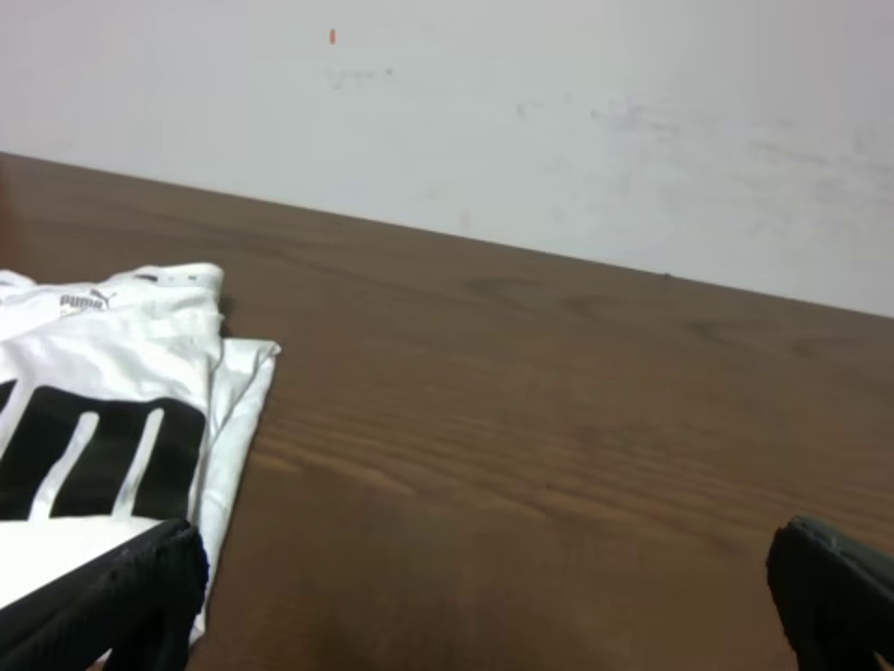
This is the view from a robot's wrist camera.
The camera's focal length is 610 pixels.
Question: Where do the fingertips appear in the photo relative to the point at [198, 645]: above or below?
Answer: In the photo, the fingertips are above the point at [198, 645].

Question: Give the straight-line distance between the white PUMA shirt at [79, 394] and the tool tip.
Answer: The separation between the fingertips and the white PUMA shirt at [79, 394] measures 29.5 centimeters.

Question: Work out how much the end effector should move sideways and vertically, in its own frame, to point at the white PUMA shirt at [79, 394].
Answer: In the tool frame, pointing the fingers straight at the white PUMA shirt at [79, 394] calls for a shift of 20.9 centimeters left and 8.8 centimeters down.

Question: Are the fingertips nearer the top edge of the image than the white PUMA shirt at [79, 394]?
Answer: No.

